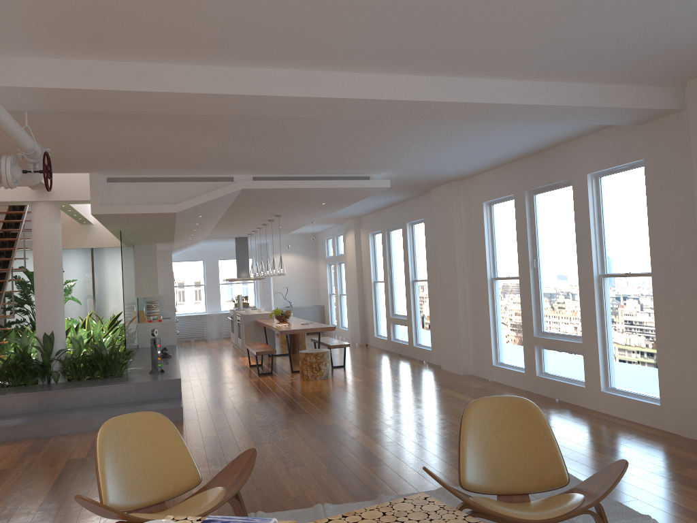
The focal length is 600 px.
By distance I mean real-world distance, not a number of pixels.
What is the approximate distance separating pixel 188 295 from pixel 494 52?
13832mm

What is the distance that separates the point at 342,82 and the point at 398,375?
18.2ft

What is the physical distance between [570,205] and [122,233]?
5909 mm

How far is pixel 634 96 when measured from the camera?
4638 millimetres

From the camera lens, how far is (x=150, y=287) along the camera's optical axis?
11.2 metres

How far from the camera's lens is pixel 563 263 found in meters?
6.47

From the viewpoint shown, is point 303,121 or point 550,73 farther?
point 303,121

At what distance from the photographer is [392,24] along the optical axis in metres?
3.26

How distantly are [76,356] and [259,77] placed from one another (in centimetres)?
532

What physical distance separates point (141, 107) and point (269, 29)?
1188mm

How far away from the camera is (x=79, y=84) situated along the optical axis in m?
3.51

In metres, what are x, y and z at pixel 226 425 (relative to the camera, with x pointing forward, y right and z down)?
(6.17, -1.25, 1.68)

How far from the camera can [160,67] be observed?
365 centimetres

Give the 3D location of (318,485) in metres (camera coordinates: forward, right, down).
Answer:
(4.23, -0.21, 1.57)

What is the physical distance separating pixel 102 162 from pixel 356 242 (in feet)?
24.7

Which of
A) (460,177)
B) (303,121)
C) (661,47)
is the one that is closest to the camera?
(661,47)

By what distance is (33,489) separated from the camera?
4479 mm

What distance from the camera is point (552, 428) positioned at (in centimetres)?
541

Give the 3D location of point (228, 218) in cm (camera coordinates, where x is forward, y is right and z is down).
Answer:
(1001, -199, -71)

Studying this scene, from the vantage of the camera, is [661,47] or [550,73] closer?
[661,47]

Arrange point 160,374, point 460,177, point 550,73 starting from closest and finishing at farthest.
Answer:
point 550,73 < point 160,374 < point 460,177

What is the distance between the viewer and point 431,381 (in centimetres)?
810

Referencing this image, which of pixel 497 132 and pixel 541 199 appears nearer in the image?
pixel 497 132
